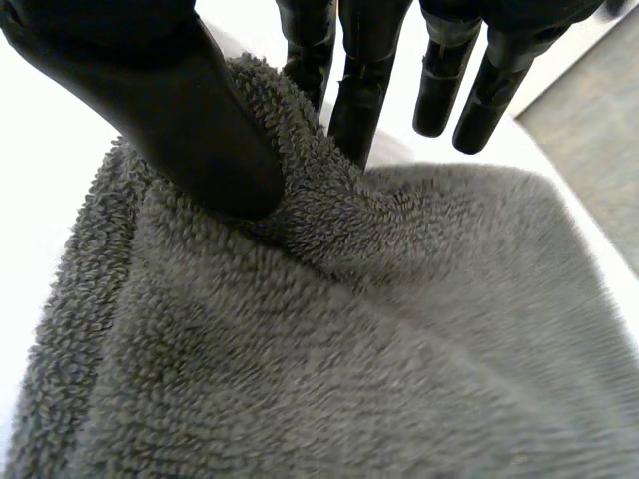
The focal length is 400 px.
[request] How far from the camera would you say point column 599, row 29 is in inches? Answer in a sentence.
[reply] The camera's distance to point column 599, row 29 comes out to 28.0 inches.
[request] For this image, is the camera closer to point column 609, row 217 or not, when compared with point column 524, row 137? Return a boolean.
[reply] true
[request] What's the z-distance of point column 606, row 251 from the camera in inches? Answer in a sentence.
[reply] The distance from the camera to point column 606, row 251 is 23.0 inches.
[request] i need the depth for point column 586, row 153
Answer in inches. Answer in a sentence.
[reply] Judging by eye, point column 586, row 153 is 27.5 inches from the camera.
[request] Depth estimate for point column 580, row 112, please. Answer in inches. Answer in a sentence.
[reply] The camera's distance to point column 580, row 112 comes out to 28.6 inches.
